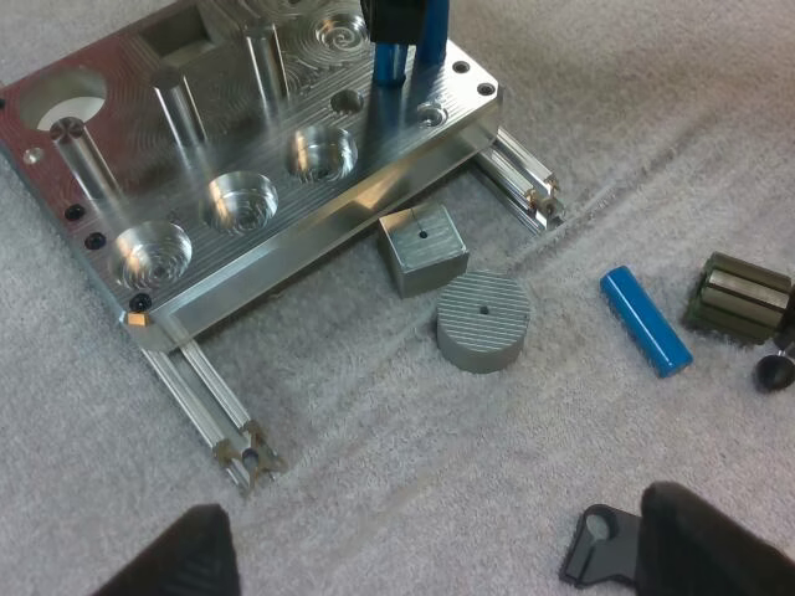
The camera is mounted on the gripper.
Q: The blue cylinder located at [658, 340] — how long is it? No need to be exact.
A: about 7 centimeters
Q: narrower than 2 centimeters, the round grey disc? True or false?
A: false
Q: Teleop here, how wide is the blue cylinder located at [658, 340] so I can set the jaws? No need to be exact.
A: about 2 centimeters
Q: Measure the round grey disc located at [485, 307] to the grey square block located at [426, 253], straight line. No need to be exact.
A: about 4 centimeters
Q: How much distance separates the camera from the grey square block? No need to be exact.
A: about 41 centimeters
